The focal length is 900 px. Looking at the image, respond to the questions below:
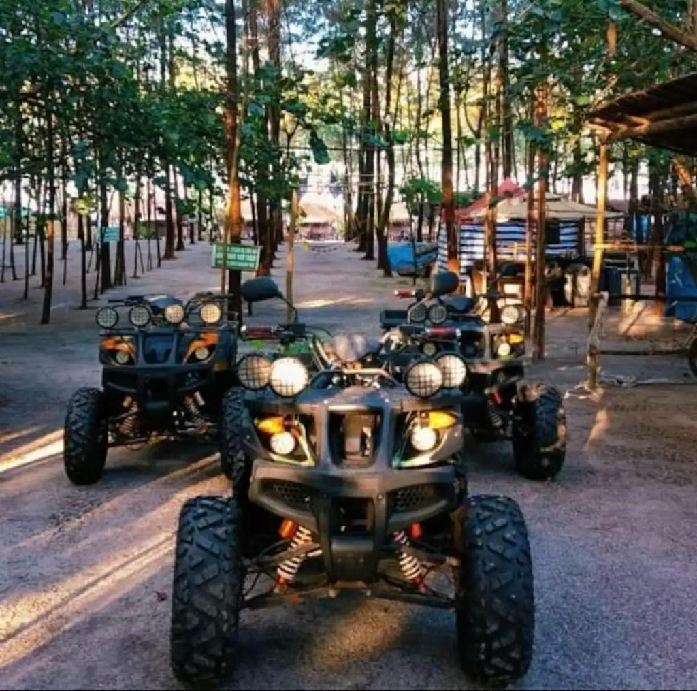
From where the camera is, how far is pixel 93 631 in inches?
149

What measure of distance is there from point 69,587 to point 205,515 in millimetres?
1322

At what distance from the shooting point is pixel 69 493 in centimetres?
589

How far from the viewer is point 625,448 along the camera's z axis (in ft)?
23.6

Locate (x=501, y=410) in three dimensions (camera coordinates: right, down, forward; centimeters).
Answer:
(115, 49, 675)

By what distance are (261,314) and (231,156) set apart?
5.63m

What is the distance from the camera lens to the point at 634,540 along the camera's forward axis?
4969 mm

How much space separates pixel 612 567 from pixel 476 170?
2984cm

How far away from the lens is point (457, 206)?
2714 cm

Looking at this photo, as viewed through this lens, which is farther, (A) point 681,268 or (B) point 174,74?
(B) point 174,74

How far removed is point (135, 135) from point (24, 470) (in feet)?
11.7

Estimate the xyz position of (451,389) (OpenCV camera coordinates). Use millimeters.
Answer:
(440, 186, 3830)

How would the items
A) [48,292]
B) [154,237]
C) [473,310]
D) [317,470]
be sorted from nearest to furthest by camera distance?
[317,470]
[473,310]
[48,292]
[154,237]

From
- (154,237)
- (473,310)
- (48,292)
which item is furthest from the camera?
(154,237)

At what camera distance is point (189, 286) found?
922 inches

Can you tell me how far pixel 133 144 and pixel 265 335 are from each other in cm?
411

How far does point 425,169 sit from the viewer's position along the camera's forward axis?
37281 millimetres

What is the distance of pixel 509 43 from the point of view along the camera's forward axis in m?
7.45

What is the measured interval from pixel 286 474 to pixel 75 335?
1190cm

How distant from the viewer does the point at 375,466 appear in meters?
3.27

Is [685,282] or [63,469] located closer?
[63,469]

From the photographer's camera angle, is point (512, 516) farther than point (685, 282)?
No

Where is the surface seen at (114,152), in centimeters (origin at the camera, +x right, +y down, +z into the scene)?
(-221, -182, 847)
